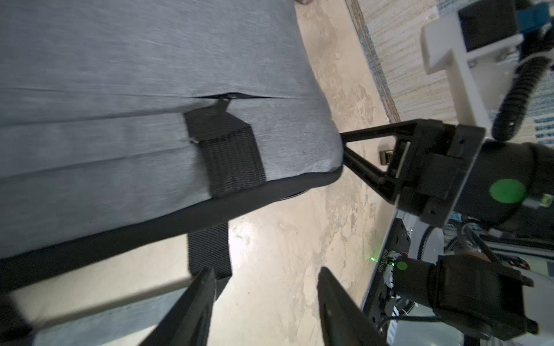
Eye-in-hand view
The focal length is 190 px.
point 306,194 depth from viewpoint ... 24.3 cm
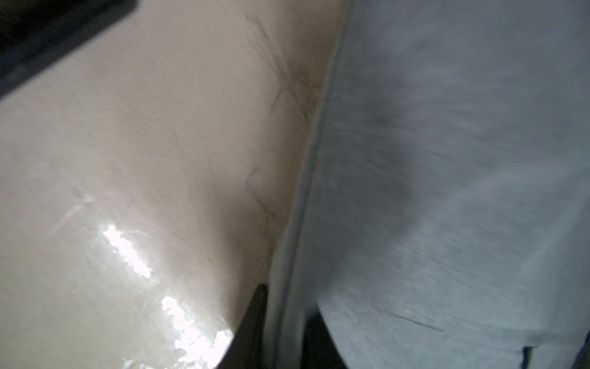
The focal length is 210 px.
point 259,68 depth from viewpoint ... 12.9 cm
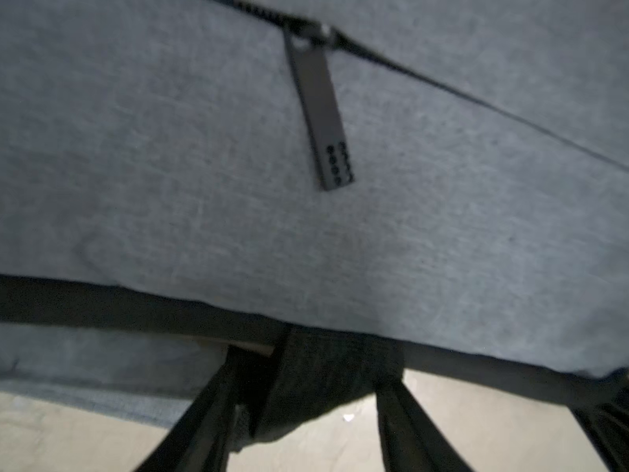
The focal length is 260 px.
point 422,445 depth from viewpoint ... 6.4 cm
